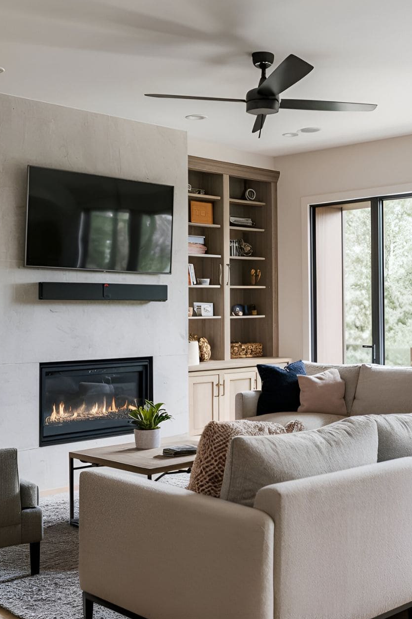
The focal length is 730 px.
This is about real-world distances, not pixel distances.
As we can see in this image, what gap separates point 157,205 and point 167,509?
4.01 m

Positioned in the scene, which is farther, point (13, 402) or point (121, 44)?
point (13, 402)

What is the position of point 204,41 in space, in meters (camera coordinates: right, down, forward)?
(-0.01, -1.56, 4.28)

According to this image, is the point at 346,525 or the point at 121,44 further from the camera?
the point at 121,44

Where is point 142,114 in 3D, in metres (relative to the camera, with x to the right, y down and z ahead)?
(-0.51, -1.56, 5.85)

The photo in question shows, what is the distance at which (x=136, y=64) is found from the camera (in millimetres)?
4667

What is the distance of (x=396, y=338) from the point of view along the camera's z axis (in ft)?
22.5

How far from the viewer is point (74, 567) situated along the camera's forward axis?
366 cm

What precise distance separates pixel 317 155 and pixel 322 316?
1623 mm

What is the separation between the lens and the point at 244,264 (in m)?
7.85

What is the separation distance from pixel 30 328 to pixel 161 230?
4.86 feet

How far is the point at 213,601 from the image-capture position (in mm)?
2323

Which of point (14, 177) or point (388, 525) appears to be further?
point (14, 177)

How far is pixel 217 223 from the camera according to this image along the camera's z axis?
7.29 metres

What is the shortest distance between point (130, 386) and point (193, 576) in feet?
12.4

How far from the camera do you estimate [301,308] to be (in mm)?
7533

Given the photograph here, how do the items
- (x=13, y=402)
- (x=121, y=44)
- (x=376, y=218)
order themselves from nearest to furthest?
(x=121, y=44), (x=13, y=402), (x=376, y=218)

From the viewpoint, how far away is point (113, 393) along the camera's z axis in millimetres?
5975

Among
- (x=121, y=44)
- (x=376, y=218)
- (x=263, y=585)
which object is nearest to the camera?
(x=263, y=585)

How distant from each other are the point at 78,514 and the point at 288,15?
3.23 meters

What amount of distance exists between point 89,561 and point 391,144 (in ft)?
17.0

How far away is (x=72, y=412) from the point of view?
18.6 ft

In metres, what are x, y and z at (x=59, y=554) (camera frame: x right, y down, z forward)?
(-0.78, 1.30, 3.87)
